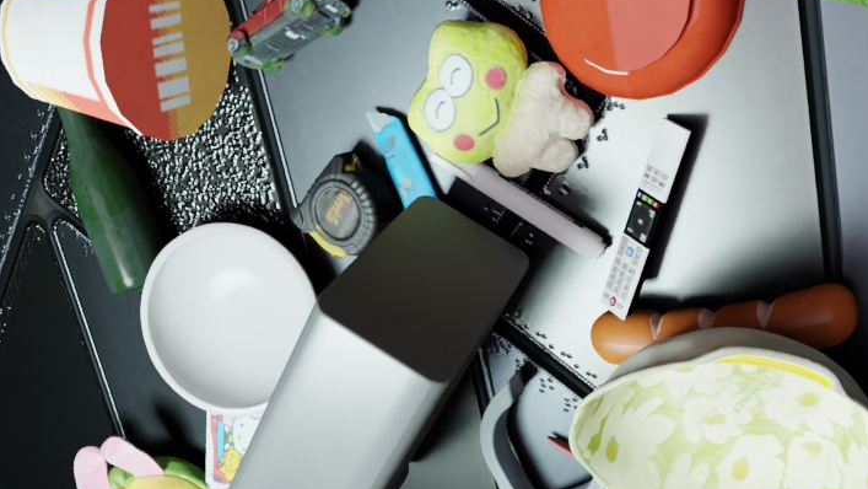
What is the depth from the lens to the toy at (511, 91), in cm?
71.2
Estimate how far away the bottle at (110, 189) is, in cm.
88.5
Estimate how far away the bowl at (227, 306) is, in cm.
87.6
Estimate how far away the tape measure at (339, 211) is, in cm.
80.0
